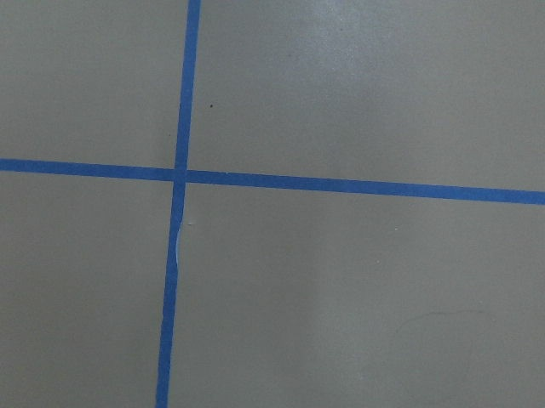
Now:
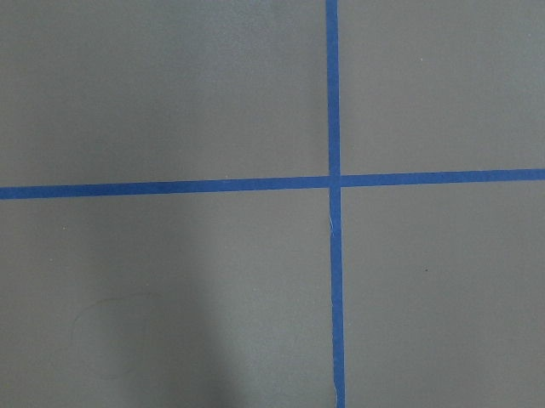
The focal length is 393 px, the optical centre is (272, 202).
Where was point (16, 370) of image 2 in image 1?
[322, 379]
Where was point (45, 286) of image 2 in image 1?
[365, 290]
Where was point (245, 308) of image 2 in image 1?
out of view
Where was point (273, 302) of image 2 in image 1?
out of view
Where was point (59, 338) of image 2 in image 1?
[372, 350]
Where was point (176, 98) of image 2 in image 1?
[528, 101]
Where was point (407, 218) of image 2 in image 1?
out of view
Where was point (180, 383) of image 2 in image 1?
out of view
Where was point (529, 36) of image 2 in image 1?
out of view
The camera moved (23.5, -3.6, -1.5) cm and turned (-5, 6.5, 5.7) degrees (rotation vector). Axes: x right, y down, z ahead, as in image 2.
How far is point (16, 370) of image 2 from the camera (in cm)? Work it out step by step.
In image 1: (322, 379)
Lens distortion: small
Corrected for the turn = (322, 379) rotated by (5, -6.5, -5.7) degrees = (291, 334)
Parallax in x = 291 - 16 = 275 px
Pixels from centre = 291 - 272 = 19 px
Depth = (focal length * move right - pixels from centre * move ahead) / parallax = (393 * 23.5 - 19 * (-1.5)) / 275 = (9235.5 - (-28.5)) / 275 = 9264 / 275 = 33.7 cm
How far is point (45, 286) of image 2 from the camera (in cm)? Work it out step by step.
In image 1: (365, 290)
Lens distortion: small
Corrected for the turn = (365, 290) rotated by (5, -6.5, -5.7) degrees = (324, 246)
Parallax in x = 324 - 45 = 279 px
Pixels from centre = 324 - 272 = 52 px
Depth = (focal length * move right - pixels from centre * move ahead) / parallax = (393 * 23.5 - 52 * (-1.5)) / 279 = (9235.5 - (-78)) / 279 = 9313.5 / 279 = 33.4 cm
